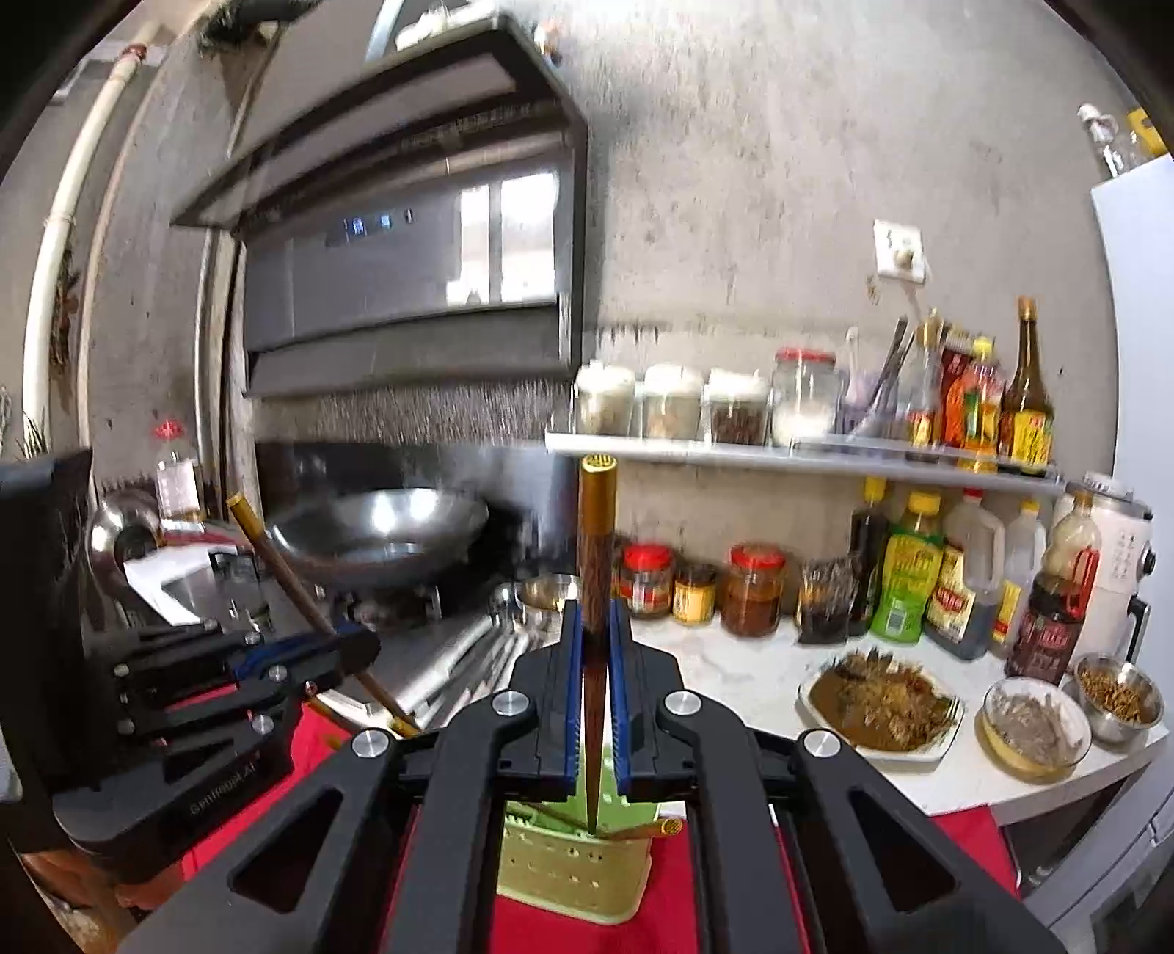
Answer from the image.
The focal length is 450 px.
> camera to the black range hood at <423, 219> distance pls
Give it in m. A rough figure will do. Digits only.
0.65
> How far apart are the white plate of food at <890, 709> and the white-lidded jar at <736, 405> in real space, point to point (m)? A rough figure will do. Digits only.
0.43
